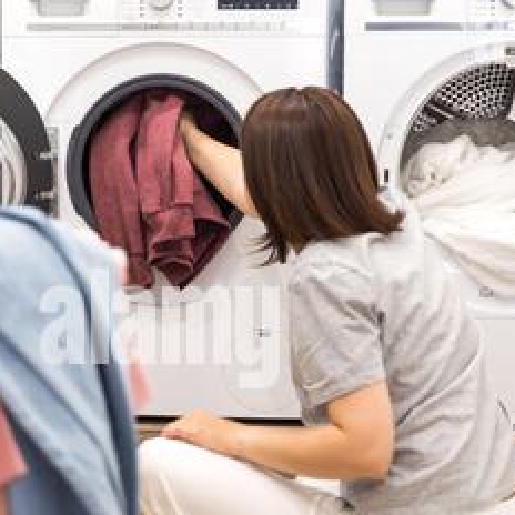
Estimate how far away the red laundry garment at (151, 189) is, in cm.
335.5
